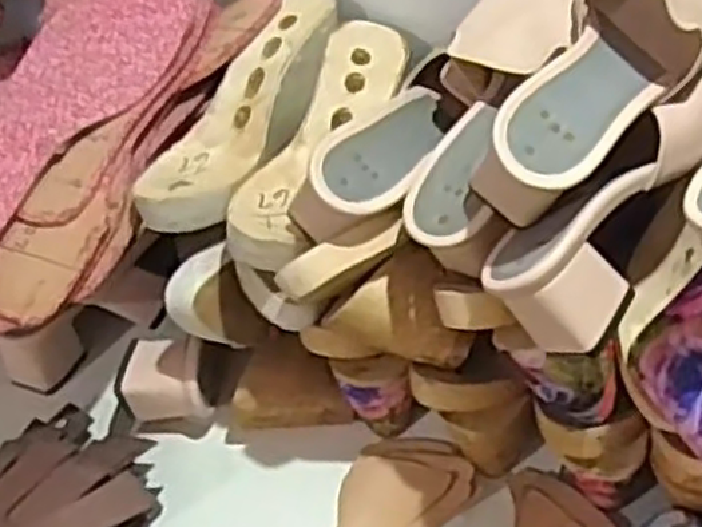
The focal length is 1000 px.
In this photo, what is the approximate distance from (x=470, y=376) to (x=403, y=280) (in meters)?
0.083

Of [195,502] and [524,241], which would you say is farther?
[195,502]

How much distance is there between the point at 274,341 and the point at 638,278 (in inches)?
10.74

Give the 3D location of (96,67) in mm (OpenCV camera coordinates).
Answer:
(-183, -143, 734)

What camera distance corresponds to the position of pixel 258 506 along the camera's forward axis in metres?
0.746

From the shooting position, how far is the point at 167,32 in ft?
2.402

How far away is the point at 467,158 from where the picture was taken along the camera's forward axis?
57.6 centimetres

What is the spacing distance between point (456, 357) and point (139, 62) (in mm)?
316

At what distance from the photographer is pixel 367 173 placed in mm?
594

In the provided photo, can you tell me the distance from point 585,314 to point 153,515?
37.0cm

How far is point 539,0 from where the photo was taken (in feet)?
1.975

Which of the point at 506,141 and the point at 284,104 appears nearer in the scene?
the point at 506,141

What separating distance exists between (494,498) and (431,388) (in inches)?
4.74

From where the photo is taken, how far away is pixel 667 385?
21.34 inches

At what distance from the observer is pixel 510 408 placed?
66.1 centimetres

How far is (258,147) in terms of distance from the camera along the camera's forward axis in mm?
706

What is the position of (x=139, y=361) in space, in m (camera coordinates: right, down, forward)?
(-0.154, 0.071, 0.760)

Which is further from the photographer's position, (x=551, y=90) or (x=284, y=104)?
(x=284, y=104)

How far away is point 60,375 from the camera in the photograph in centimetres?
82.7

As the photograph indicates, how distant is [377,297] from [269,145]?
15.2 cm

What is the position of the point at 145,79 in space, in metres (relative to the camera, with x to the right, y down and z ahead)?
(-0.149, -0.134, 0.735)
